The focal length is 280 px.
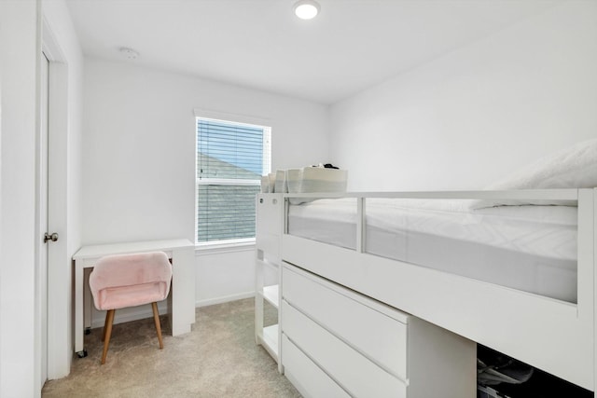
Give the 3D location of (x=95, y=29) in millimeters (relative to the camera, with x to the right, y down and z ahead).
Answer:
(-1506, -1260, 2090)

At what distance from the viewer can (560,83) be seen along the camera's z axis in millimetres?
1778

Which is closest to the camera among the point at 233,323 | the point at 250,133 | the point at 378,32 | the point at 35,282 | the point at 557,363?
the point at 557,363

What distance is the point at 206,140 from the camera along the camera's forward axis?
3.04m

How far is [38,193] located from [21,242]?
274 mm

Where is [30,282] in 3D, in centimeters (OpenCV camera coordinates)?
(-110, 34, 115)

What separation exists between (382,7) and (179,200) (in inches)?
94.5

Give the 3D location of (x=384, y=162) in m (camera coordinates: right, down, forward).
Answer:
(0.94, -0.39, 3.05)

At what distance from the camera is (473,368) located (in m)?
1.20

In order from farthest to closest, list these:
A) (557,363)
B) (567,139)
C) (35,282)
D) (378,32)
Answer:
(378,32)
(567,139)
(35,282)
(557,363)

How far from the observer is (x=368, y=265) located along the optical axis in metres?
1.18

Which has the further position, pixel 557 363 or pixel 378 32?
pixel 378 32

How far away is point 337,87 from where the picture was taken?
3.18 m

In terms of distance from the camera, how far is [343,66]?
2.68 meters

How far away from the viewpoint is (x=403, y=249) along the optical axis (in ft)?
3.47

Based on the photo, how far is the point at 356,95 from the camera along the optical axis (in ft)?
11.0

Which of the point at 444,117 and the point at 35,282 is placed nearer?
the point at 35,282

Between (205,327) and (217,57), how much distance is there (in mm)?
2397

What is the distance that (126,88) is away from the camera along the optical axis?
262 cm

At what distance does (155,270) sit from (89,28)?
6.08ft

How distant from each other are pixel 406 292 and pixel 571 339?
0.45 m

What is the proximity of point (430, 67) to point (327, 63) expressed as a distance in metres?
0.93

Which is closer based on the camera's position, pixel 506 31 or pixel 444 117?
pixel 506 31
